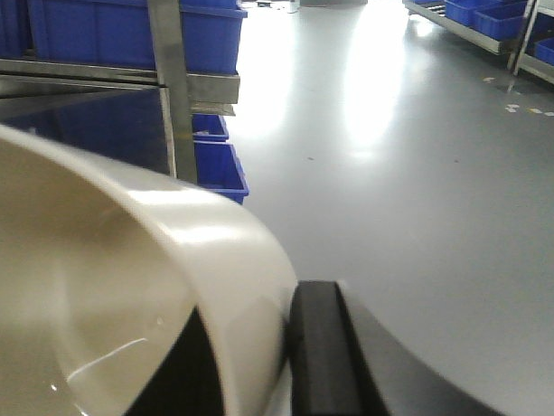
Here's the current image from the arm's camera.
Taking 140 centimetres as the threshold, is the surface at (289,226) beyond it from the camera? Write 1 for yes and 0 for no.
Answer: 1
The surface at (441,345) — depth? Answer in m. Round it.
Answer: 1.35
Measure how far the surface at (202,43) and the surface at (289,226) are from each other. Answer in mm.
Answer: 1075
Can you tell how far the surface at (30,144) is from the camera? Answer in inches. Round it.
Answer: 4
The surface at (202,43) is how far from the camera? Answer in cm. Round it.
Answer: 85
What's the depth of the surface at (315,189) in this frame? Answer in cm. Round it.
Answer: 206
